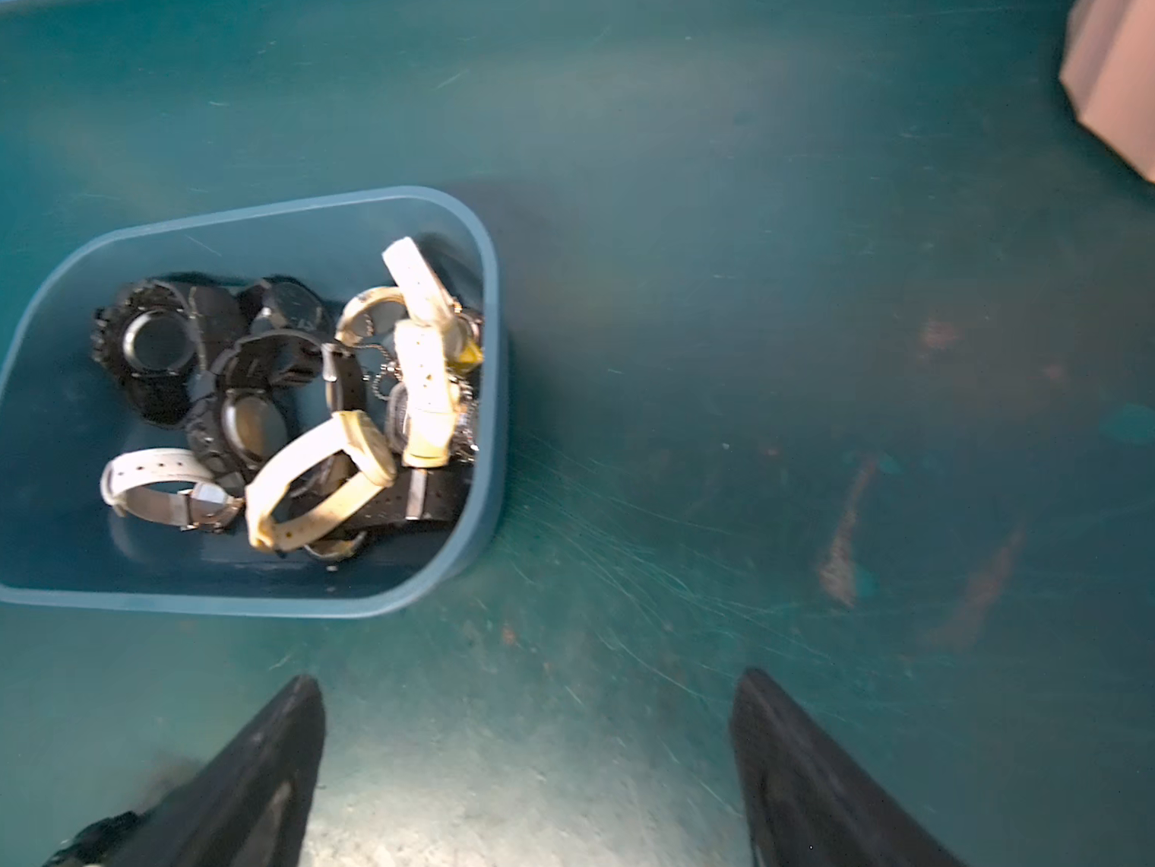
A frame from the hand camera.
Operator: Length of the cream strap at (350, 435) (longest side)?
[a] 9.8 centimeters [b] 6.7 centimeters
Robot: b
